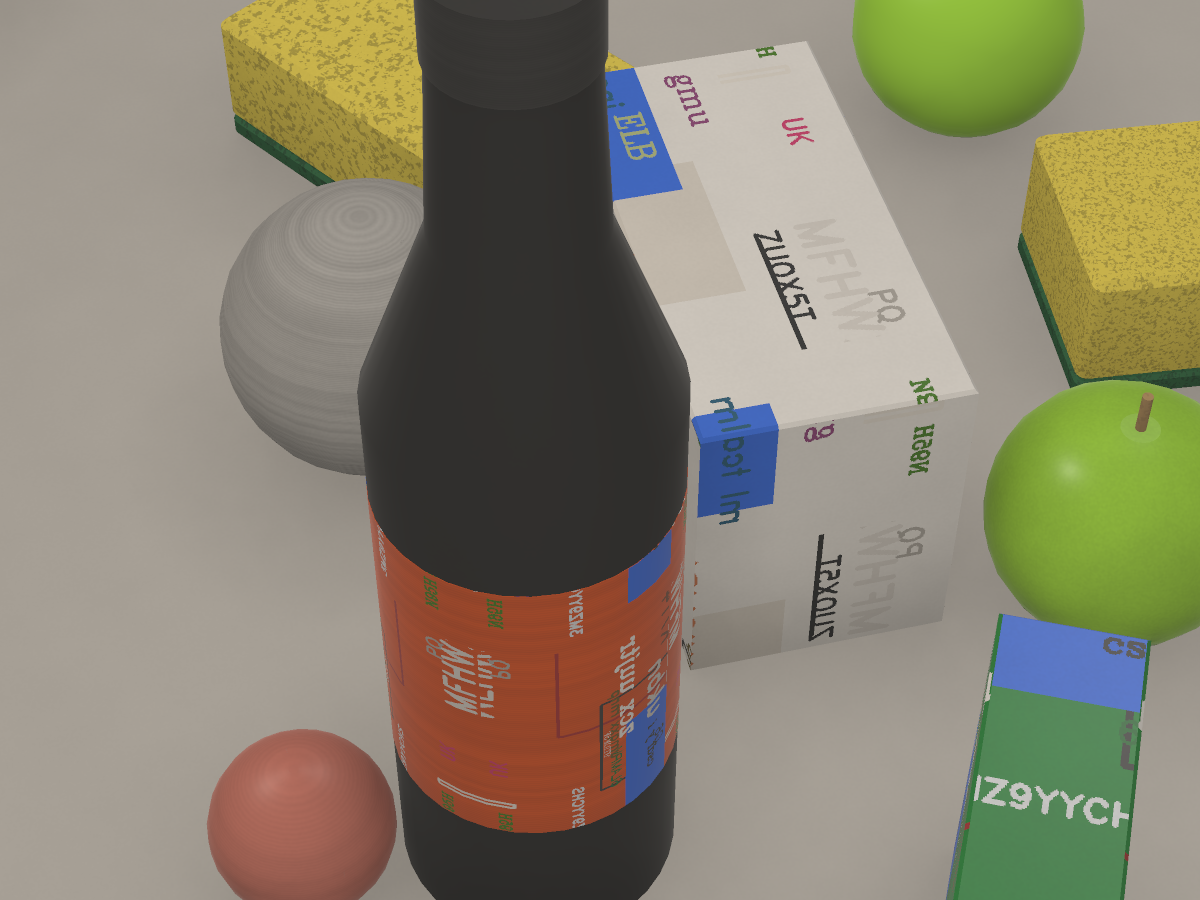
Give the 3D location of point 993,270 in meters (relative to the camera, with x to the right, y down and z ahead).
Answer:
(0.107, -0.049, 0.659)

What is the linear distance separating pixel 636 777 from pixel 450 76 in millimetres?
174

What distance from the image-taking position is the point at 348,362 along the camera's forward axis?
1.831 ft

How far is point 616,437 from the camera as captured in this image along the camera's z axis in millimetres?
417

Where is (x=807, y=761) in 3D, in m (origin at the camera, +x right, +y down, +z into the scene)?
(0.047, 0.070, 0.550)

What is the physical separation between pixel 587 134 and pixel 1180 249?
26.7cm

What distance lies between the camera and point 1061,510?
0.537 meters

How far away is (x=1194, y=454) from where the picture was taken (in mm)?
538

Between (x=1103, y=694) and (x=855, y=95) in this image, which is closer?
(x=1103, y=694)

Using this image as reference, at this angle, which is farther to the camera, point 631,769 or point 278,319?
point 278,319

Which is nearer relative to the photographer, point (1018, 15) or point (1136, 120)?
point (1018, 15)

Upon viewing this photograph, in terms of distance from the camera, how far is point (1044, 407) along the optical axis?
0.557m

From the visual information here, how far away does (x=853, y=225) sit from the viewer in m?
0.554

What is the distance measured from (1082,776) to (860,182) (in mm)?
172

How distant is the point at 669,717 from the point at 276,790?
8.2 centimetres

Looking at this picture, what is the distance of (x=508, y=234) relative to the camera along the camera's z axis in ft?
1.279

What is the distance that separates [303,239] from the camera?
1.853 ft
